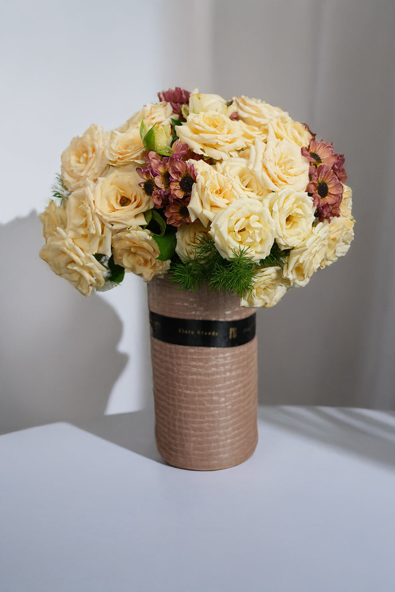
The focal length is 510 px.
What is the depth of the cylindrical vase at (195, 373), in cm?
82.9
